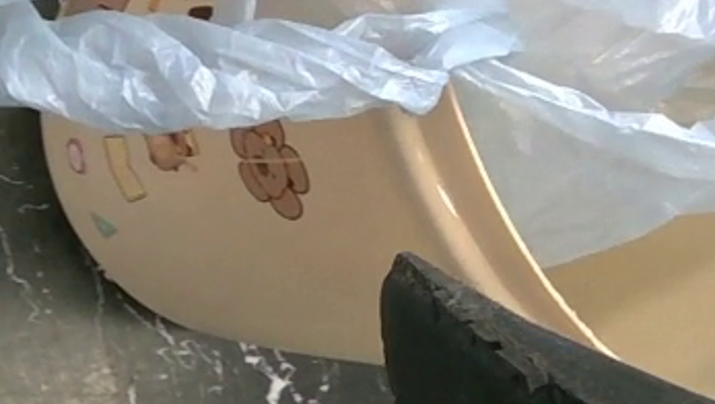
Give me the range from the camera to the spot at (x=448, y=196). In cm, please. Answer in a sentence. From the lens, the spot at (x=448, y=196) is about 20.4 centimeters away.
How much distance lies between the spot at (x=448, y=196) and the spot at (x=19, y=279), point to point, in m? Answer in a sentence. The segment joining the spot at (x=448, y=196) and the spot at (x=19, y=279) has a length of 0.237 meters.
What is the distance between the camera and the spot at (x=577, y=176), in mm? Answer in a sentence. The spot at (x=577, y=176) has a depth from the camera of 223 millimeters.
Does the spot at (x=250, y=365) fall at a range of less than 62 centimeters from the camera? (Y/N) Y.
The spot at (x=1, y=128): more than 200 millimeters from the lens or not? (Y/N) Y.
